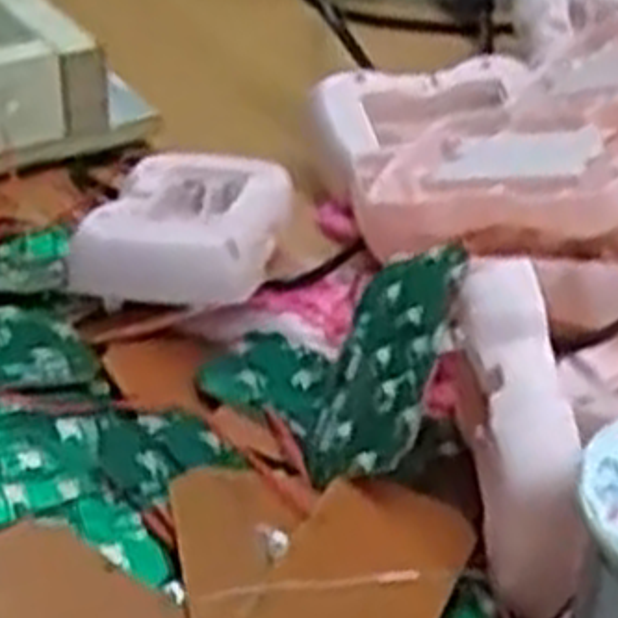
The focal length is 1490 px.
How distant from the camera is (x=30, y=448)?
36.0 centimetres

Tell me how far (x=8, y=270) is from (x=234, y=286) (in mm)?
76

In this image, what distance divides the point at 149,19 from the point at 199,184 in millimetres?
285

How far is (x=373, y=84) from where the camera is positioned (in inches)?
20.97

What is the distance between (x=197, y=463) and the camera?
0.368 meters

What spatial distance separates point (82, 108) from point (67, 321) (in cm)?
12.9

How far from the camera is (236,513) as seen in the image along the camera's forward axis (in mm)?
347

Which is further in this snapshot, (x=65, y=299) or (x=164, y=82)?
(x=164, y=82)

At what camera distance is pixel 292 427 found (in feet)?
1.299

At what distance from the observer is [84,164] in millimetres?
545

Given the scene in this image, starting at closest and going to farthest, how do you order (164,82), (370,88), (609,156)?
1. (609,156)
2. (370,88)
3. (164,82)

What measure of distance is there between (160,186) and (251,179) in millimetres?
28

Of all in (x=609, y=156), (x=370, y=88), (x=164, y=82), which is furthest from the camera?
(x=164, y=82)

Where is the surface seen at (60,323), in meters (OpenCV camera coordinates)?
(-0.070, 0.004, 0.422)

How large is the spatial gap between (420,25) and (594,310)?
0.303 meters

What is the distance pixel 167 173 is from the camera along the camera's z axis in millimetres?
471

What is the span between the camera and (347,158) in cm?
51.3

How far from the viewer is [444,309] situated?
1.260 ft

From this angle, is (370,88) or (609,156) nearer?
(609,156)

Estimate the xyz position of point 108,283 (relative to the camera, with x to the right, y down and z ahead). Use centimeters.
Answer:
(-5.6, -0.7, 42.4)

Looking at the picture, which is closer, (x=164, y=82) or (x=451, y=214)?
(x=451, y=214)

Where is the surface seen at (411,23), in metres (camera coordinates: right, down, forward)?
(0.046, -0.127, 0.673)

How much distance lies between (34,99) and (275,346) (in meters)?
0.152
